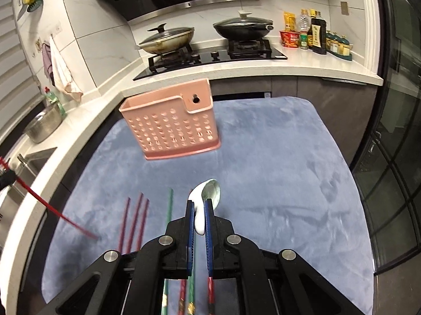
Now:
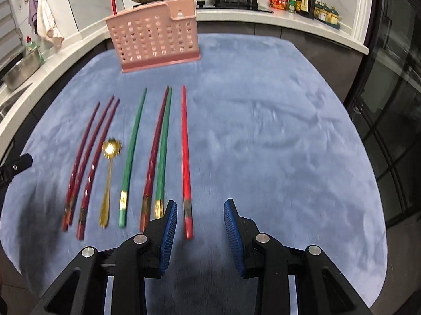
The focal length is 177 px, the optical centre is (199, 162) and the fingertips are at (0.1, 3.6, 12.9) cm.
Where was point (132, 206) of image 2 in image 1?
[171, 303]
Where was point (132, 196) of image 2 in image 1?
[170, 296]
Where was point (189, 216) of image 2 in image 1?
[212, 314]
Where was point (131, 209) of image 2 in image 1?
[171, 305]
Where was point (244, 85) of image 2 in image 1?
[263, 186]
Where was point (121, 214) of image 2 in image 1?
[163, 309]
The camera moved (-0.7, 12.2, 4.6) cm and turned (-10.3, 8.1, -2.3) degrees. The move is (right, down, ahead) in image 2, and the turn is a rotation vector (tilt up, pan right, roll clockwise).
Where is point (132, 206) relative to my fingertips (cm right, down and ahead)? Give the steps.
Same point in image 1: (171, 303)
Lens distortion: too large to triangulate
Depth ≈ 17.8 cm
Right of the camera ≈ -7.2 cm
Down from the camera ≈ 4.8 cm
Offset = (right, down, depth) − fingertips = (-7.2, 4.8, 17.8) − (0.1, 3.6, 12.9) = (-7.3, 1.2, 4.9) cm
Between the fingers? no
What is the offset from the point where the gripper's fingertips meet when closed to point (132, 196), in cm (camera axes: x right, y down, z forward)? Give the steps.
Same point in image 1: (170, 296)
Lens distortion: too large to triangulate
Depth ≈ 18.5 cm
Right of the camera ≈ -7.5 cm
Down from the camera ≈ 3.8 cm
Offset = (right, down, depth) − fingertips = (-7.5, 3.8, 18.5) − (0.1, 3.6, 12.9) = (-7.6, 0.2, 5.6) cm
Between the fingers? no
